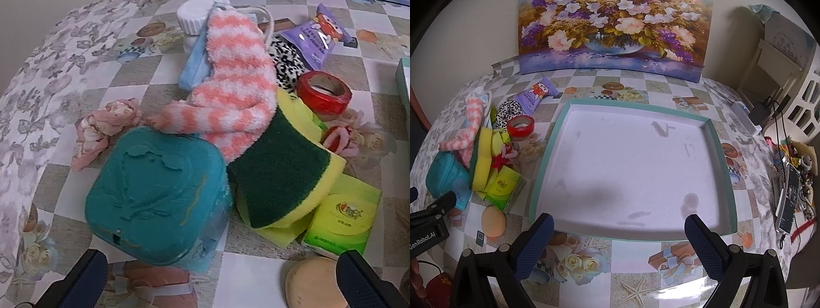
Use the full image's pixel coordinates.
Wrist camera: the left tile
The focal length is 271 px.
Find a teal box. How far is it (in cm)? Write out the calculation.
Pixel: (155, 193)
Opposite edges: (136, 259), (189, 135)
Span in the image = √((189 − 136)² + (259 − 135)²) = 135 px
True span ≈ 8.0 cm
Distance = focal length × true span / span in the image = 271 × 8.0 / 135 = 16.1 cm
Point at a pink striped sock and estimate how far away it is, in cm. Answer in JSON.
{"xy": [238, 78], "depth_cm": 18.7}
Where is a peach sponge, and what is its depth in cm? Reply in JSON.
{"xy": [314, 290], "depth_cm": 17.4}
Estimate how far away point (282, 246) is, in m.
0.195
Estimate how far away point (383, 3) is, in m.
0.327
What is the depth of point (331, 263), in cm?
18.1
